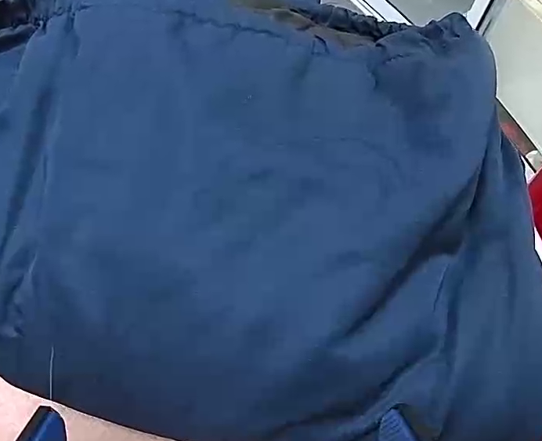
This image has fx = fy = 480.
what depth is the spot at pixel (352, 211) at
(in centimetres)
21.0 centimetres
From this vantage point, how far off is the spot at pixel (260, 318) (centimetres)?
19.7 centimetres
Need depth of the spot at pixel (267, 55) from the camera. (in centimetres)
25.7 centimetres
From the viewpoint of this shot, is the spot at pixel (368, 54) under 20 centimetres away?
no
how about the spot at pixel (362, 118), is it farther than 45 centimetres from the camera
no
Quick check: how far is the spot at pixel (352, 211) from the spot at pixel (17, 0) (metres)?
0.254 metres
